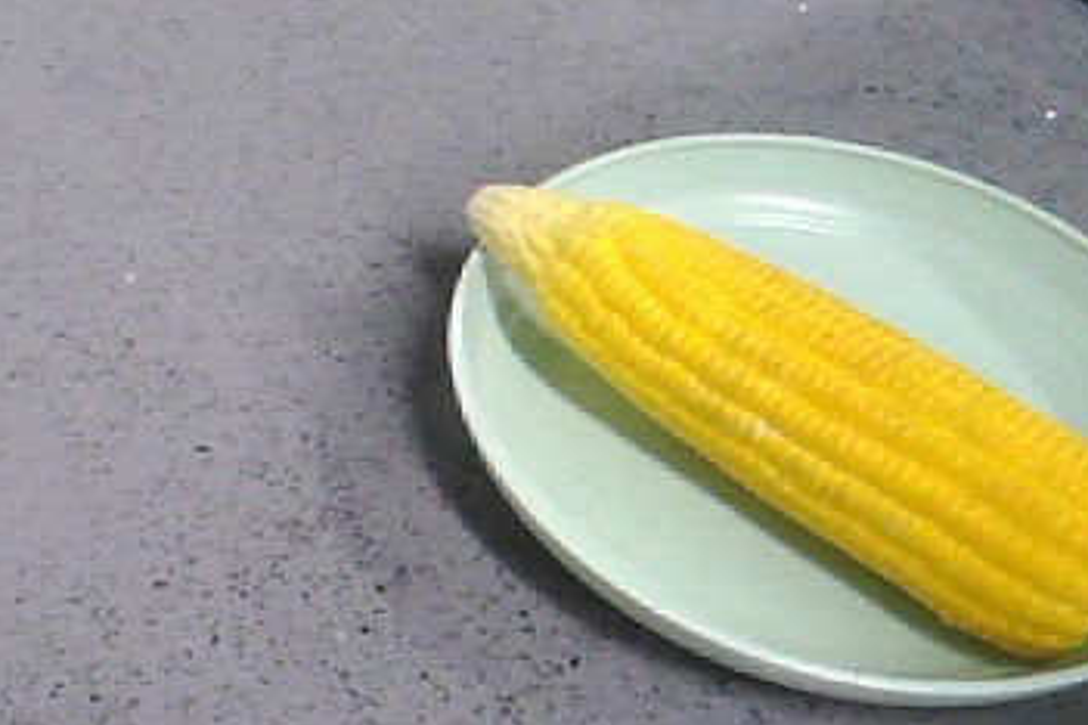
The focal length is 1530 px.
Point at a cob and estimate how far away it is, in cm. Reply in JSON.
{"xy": [857, 429], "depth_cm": 34.5}
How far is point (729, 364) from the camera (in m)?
0.36
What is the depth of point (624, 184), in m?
0.43
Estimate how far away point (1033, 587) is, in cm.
33.0
